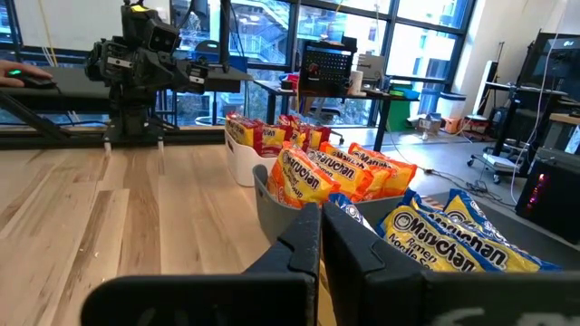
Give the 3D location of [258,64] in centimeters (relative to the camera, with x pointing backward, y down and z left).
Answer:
(-375.0, -126.9, 47.3)

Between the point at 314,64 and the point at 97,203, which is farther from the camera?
the point at 314,64

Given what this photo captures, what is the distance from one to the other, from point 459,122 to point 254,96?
3.574 meters

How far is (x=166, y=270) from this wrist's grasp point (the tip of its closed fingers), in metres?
0.285

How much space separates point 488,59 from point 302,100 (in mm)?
3630

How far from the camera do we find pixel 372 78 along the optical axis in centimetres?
297.6

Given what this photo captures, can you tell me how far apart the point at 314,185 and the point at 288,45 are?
3789 millimetres

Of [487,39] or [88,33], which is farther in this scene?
[487,39]

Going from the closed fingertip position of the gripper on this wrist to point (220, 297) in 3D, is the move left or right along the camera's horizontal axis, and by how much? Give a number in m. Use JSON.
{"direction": "left", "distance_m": 0.019}

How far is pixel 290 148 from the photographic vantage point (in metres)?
0.406

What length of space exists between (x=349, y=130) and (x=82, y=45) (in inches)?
125.43

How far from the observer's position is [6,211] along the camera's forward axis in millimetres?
392

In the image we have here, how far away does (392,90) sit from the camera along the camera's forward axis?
10.225 ft

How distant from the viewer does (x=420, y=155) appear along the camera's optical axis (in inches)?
147.01

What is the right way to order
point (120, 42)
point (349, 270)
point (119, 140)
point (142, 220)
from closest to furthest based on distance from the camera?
point (349, 270) < point (142, 220) < point (120, 42) < point (119, 140)

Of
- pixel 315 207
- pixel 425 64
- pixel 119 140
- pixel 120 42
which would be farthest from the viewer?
pixel 425 64

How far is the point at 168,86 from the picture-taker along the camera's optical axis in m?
0.512

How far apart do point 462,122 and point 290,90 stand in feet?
12.207

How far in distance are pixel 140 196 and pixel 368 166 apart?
0.359 metres

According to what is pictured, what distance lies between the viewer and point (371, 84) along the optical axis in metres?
2.999

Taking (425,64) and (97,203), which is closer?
(97,203)

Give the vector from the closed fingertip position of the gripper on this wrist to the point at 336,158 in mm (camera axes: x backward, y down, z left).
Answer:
(-310, -27, -48)

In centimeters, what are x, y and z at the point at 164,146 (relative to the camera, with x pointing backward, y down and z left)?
(-69.9, -4.2, 31.4)

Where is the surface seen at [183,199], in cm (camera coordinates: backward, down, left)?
(-47.6, 5.8, 18.2)

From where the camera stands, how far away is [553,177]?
88.52 inches

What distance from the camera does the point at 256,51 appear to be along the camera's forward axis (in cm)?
368.9

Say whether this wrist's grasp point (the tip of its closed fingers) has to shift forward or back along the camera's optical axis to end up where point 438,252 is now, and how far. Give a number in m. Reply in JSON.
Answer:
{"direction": "forward", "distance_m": 0.147}
